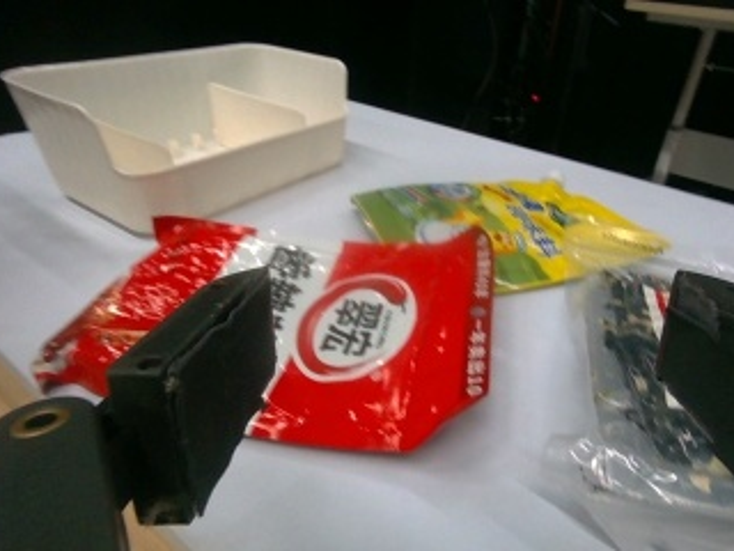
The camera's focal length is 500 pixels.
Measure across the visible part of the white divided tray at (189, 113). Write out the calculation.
True span ≈ 23.3 cm
Edge pixels: (41, 154), (344, 122)
Span in the image = √((344 - 41)² + (154 - 122)²) = 305 px
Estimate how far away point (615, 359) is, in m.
0.22
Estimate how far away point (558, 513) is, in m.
0.20
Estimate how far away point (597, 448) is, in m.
0.18
